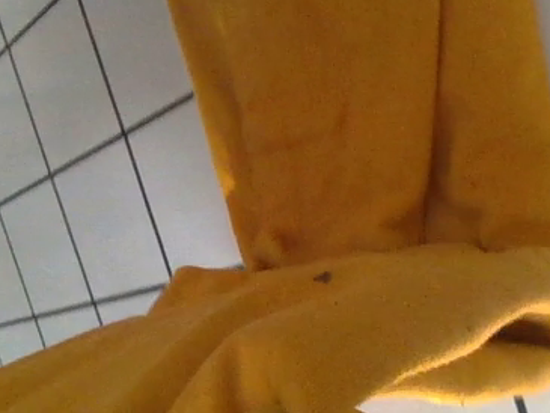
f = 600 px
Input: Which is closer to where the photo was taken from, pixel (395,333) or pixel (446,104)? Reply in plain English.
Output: That's pixel (395,333).
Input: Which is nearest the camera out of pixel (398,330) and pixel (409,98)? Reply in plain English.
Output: Pixel (398,330) is closer.
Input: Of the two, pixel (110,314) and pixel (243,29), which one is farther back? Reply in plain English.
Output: Pixel (110,314) is more distant.
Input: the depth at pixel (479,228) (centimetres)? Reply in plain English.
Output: Estimated at 22.4 centimeters.
